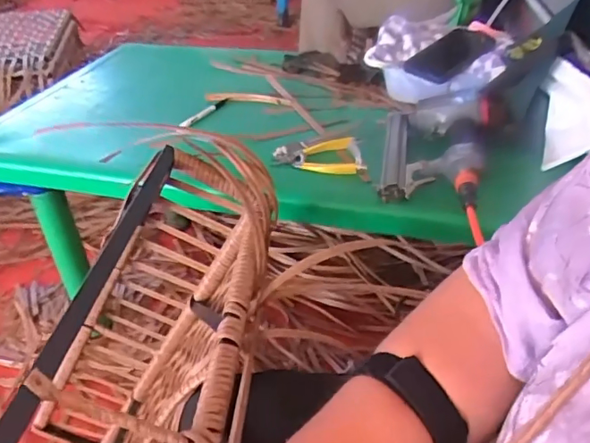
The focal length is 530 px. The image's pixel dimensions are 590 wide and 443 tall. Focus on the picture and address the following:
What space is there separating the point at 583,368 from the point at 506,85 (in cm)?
56.8

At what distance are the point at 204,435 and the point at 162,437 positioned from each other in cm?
2.7

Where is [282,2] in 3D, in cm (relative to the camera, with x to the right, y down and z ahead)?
(-4.6, -83.2, 201.1)

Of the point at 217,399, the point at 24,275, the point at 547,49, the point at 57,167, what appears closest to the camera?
the point at 217,399

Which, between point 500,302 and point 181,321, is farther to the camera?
point 181,321

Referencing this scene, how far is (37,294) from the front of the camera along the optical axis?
126.1 centimetres

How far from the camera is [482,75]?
761 millimetres

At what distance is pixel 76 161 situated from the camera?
31.69 inches

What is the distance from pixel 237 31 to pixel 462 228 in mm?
1787

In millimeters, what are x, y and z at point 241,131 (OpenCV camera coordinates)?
(-86, -145, 853)

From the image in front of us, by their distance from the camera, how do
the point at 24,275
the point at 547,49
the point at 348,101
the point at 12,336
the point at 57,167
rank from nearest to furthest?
1. the point at 547,49
2. the point at 57,167
3. the point at 348,101
4. the point at 12,336
5. the point at 24,275

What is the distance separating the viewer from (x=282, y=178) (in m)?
0.727

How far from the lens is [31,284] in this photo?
130.8 cm

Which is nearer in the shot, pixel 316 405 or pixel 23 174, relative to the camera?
pixel 316 405

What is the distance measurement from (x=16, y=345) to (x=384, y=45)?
3.214 ft

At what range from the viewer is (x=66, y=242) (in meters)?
0.980

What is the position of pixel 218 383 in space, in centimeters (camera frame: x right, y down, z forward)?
(-5.6, 11.9, 38.8)

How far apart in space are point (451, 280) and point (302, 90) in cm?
61.6

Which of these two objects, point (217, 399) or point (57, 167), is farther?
point (57, 167)

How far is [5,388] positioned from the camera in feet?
3.523

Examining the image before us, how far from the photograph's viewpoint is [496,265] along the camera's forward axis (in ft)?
1.067

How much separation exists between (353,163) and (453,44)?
25.7cm

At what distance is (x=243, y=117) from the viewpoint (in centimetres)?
87.9
